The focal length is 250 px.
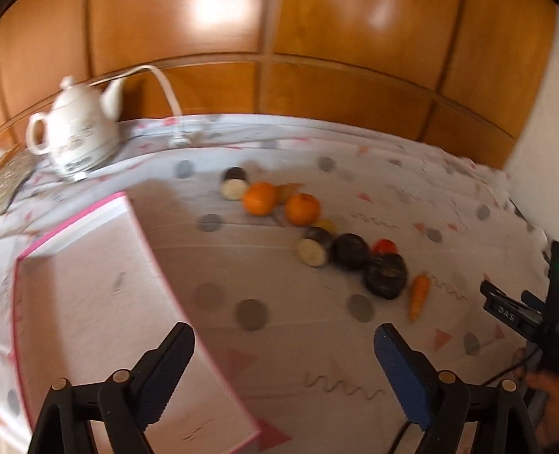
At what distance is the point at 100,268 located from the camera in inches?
8.38

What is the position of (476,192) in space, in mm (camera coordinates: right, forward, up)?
(443, 420, 93)

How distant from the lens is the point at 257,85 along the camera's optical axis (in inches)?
16.95

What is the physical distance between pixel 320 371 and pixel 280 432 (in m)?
0.061

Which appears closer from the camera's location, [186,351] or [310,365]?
[186,351]

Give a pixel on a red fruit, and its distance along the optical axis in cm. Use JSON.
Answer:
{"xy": [384, 246], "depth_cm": 25.5}

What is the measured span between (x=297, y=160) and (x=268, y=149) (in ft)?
0.161

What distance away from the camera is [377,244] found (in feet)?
0.851

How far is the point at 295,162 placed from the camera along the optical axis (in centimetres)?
38.3

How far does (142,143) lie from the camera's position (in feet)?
1.359

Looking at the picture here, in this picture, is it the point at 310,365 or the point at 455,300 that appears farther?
the point at 455,300

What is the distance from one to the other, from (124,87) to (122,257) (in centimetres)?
40.3

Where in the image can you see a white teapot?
(79, 132)

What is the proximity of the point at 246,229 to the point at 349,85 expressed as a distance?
38.1 cm

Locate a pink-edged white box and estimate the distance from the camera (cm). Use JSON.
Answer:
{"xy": [99, 317], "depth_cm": 17.5}

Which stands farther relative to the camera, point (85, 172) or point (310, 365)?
point (85, 172)

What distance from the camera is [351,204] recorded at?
0.337m

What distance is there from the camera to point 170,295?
0.572 ft

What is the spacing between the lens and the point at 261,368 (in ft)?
0.554

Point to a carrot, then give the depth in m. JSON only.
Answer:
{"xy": [419, 295], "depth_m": 0.220}

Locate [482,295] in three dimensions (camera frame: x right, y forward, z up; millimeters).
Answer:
(280, 243, -84)
